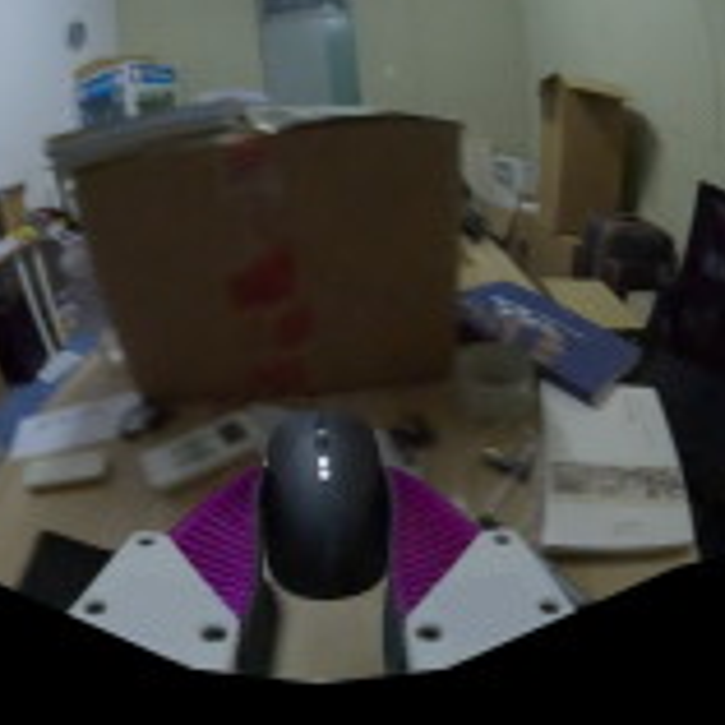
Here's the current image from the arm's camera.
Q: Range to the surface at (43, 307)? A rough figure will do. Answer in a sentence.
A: Along the camera's viewing axis, the surface at (43, 307) is 183 cm out.
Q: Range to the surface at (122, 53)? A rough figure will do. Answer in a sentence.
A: Along the camera's viewing axis, the surface at (122, 53) is 257 cm out.
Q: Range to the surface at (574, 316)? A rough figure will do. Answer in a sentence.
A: Along the camera's viewing axis, the surface at (574, 316) is 59 cm out.
